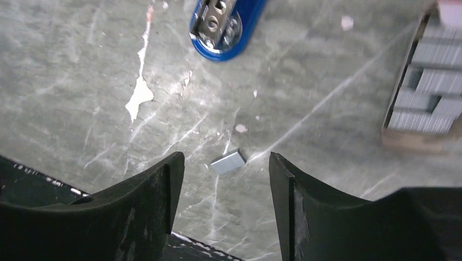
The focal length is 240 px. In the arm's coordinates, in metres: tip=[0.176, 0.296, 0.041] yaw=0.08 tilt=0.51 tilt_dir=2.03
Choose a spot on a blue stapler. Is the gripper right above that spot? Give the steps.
Blue stapler: pixel (225, 18)
Spot straight below the gripper: (237, 137)
Offset right in the picture ≈ 0.000 m
Offset up in the picture ≈ 0.080 m
Picture right, in the arm's axes = (cos(yaw), sin(yaw)) = (cos(0.08), sin(0.08)) = (0.997, 0.080)
Picture up, in the arm's axes = (-sin(yaw), cos(yaw)) = (-0.080, 0.997)
Move = offset right * picture right + offset up * picture up = 0.000 * (0.997, 0.080) + 0.080 * (-0.080, 0.997) = (-0.006, 0.080) m
Goal = tip + move = (0.176, 0.296) + (-0.006, 0.080) = (0.170, 0.376) m
Length of the move = sqrt((-0.006)^2 + 0.080^2) = 0.080 m
Lined up (within 0.02 m)? 0.080 >= 0.02, so no
